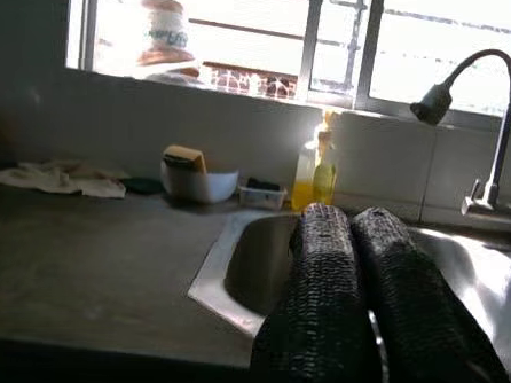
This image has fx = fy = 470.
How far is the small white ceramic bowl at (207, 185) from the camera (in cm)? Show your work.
Actual size ≈ 11.5 cm
Edges: (162, 180), (235, 189)
Size in the image = √((235 - 162)² + (189 - 180)²) = 74 px
Depth = focal length × actual size / size in the image = 470 × 11.5 / 74 = 73.0 cm
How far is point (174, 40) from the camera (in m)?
1.008
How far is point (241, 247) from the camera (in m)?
0.586
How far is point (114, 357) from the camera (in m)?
0.301
